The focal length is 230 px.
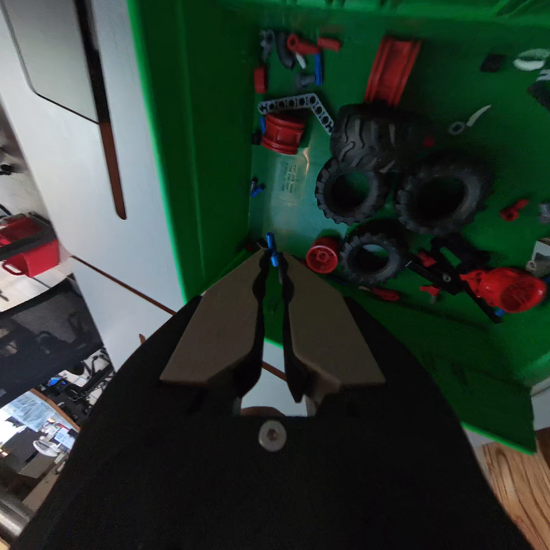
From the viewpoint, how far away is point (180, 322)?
84mm

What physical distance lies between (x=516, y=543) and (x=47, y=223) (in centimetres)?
265.0

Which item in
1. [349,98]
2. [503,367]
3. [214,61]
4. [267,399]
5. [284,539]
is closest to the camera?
[284,539]

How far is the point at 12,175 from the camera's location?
1.663 m

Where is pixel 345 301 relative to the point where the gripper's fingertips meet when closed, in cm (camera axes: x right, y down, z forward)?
(2.9, 2.6, -5.9)

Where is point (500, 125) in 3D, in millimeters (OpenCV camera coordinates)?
(140, -93, 144)

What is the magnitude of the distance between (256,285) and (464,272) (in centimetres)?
18.7

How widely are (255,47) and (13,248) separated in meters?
2.293

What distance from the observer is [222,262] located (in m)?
0.229

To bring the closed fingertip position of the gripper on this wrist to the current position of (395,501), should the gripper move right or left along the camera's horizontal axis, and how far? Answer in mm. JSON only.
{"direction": "right", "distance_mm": 22}

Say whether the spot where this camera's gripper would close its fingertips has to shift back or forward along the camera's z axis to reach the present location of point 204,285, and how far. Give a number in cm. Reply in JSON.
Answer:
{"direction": "forward", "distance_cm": 6.3}

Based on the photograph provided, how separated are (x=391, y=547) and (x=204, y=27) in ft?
0.647

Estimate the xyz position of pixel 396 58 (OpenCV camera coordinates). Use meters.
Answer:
(0.066, -0.118, 0.125)

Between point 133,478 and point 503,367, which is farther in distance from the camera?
point 503,367

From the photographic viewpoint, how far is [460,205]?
0.502 feet

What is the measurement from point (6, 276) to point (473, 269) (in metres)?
4.511

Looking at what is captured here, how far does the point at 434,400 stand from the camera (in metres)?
0.060

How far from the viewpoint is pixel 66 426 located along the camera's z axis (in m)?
2.990

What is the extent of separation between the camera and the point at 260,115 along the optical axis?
0.606 ft

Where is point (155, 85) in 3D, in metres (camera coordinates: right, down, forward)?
(-0.059, -0.093, 0.113)

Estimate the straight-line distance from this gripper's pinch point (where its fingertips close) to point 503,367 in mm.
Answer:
215

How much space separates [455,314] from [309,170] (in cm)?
19.4

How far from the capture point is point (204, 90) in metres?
0.135

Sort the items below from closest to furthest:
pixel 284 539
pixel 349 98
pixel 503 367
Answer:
pixel 284 539
pixel 349 98
pixel 503 367

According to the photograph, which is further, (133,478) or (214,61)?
(214,61)

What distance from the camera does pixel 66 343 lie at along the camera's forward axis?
3.415ft

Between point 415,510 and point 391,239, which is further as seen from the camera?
point 391,239
